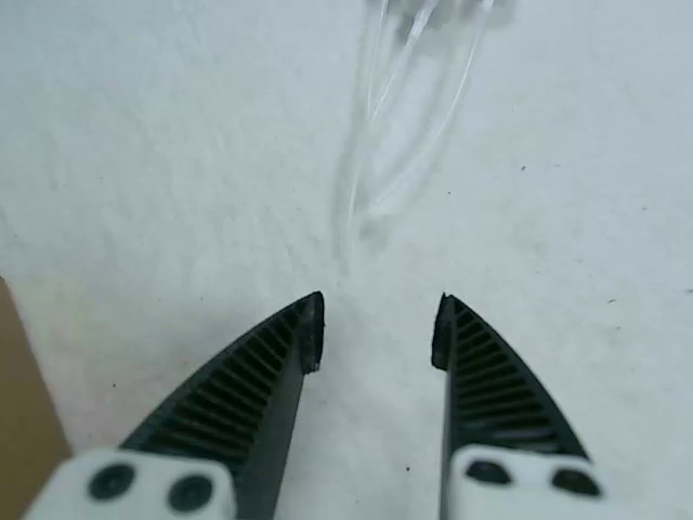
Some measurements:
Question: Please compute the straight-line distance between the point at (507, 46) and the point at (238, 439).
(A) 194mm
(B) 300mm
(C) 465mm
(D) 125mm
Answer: A

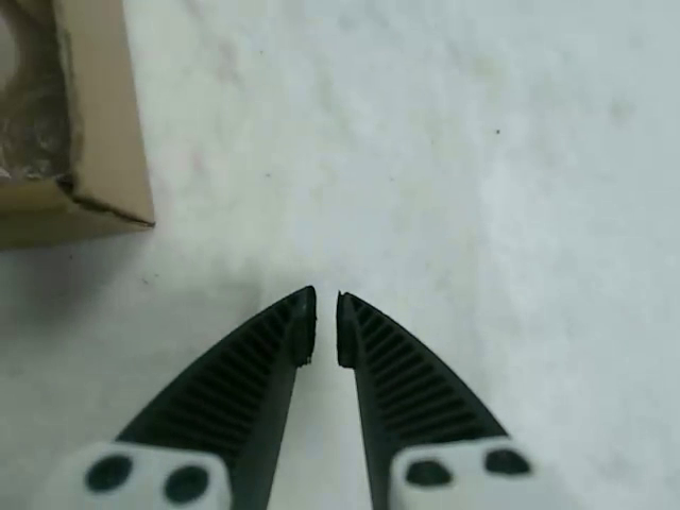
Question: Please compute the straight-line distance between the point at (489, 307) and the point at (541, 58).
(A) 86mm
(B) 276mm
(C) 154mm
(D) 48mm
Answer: A

